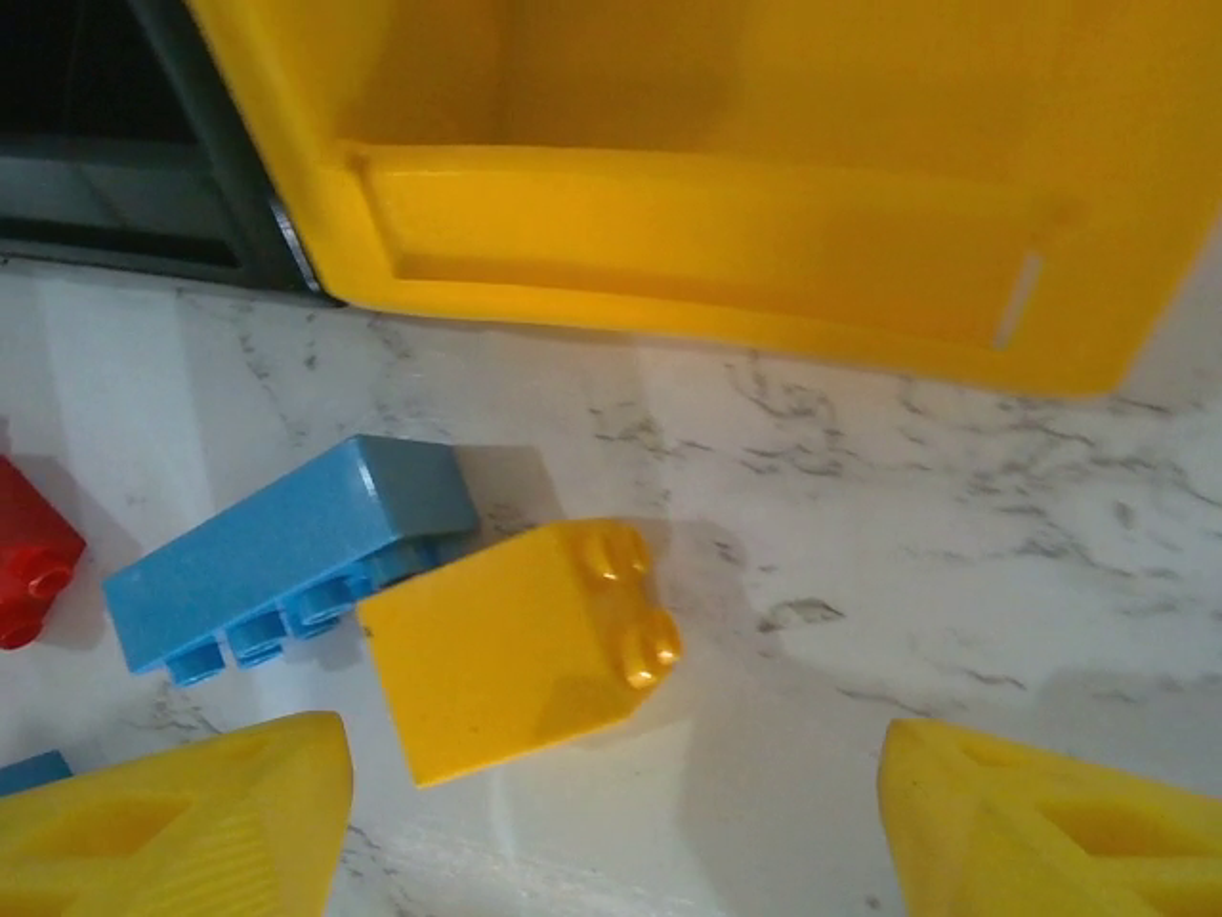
<question>Quick check: width of the yellow lego at pixel (527, 644)?</question>
<answer>That'd be about 1.2 inches.</answer>
<question>How far off is the red lego at pixel (41, 545) from whoever took this picture?</question>
<answer>It's roughly 6.8 inches from the lens.</answer>
<question>Where along the depth axis is the yellow lego at pixel (527, 644), counting from the camera?</question>
<answer>Somewhere near 4.5 inches.</answer>
